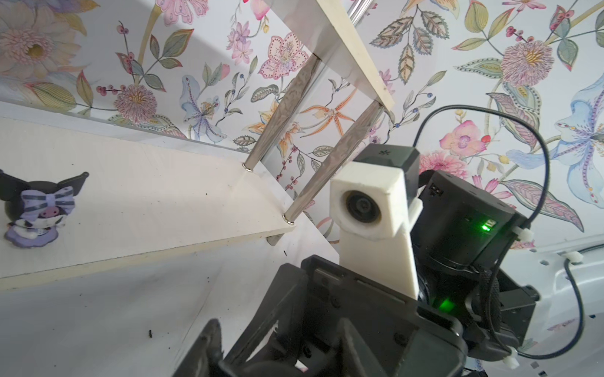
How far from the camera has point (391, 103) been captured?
433mm

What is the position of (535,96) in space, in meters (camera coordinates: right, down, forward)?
(0.527, -0.194, 0.623)

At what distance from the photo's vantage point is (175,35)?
0.51 meters

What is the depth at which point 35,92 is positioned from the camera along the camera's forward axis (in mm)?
394

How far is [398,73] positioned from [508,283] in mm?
655

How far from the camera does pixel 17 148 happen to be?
23.2 cm

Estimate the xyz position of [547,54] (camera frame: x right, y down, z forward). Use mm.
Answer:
(542, -278, 614)

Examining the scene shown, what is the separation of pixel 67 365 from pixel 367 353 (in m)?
0.27

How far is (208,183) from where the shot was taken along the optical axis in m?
0.42

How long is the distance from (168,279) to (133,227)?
93 mm

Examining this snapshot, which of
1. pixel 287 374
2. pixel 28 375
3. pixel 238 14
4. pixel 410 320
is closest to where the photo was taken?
pixel 287 374

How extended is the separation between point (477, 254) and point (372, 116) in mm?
308

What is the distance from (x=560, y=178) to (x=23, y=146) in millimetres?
931

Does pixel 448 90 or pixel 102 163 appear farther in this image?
pixel 448 90

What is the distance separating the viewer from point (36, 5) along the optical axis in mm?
342

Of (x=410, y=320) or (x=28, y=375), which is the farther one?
(x=28, y=375)

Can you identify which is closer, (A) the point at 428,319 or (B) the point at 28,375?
(A) the point at 428,319

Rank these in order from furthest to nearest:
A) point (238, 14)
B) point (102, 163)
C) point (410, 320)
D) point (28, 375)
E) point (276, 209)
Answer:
point (238, 14)
point (276, 209)
point (102, 163)
point (28, 375)
point (410, 320)

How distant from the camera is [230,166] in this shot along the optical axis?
529 mm

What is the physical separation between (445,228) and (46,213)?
0.30 meters

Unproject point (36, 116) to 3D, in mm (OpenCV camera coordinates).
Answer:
(-420, -106, 356)

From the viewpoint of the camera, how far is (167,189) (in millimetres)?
342

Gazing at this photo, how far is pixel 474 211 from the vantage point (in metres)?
0.18
